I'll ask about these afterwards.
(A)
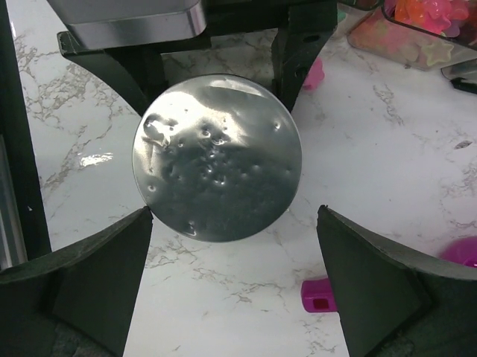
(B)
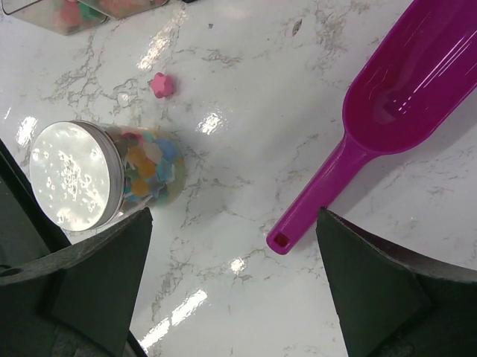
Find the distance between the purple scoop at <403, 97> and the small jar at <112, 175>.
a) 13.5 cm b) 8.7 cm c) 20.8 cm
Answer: c
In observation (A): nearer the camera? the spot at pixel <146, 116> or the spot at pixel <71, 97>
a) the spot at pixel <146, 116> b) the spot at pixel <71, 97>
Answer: a
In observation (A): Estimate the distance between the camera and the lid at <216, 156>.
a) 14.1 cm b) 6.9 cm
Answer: a
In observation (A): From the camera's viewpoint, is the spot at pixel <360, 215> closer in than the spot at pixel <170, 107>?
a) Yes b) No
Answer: b
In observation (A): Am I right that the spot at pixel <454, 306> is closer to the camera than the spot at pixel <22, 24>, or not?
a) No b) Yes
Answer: b
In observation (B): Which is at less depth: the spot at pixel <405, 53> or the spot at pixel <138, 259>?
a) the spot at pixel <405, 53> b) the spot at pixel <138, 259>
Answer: b
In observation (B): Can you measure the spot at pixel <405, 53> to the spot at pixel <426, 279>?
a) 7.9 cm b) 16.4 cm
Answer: b
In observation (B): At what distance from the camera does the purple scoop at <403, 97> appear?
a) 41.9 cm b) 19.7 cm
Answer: b
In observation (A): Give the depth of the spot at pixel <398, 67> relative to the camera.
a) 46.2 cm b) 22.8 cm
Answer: b
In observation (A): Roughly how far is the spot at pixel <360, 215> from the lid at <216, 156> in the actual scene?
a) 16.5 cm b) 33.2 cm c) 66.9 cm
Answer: a
